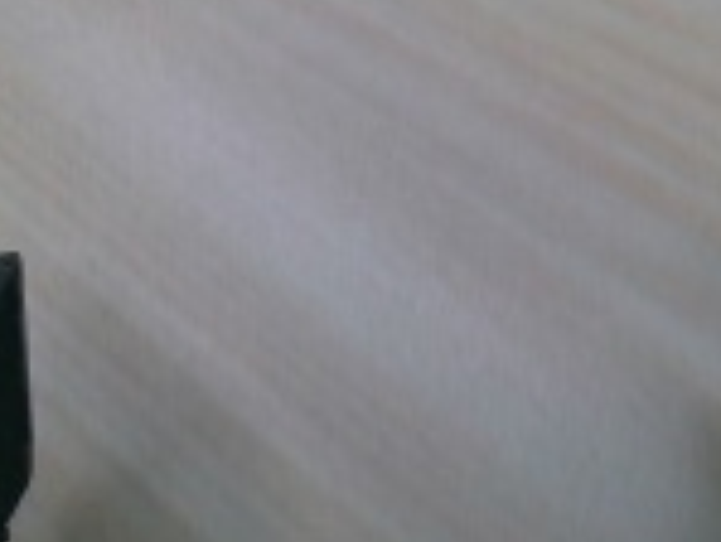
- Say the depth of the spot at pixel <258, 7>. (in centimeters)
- 13.8 cm
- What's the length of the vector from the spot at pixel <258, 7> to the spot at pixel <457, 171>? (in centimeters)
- 3.6 cm
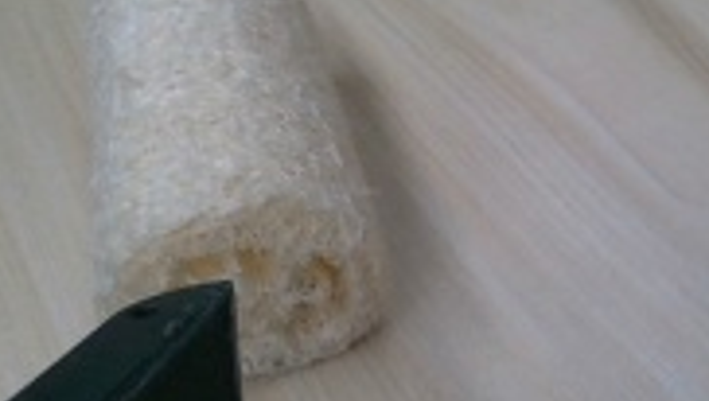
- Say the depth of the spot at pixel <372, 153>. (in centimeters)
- 19.9 cm
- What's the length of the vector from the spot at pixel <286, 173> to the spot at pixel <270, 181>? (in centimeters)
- 0.4 cm
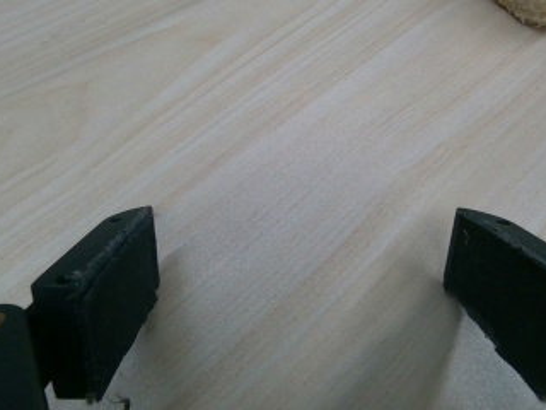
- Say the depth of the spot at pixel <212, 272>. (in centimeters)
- 10.7 cm
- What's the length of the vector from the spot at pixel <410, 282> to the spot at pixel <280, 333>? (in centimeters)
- 4.0 cm
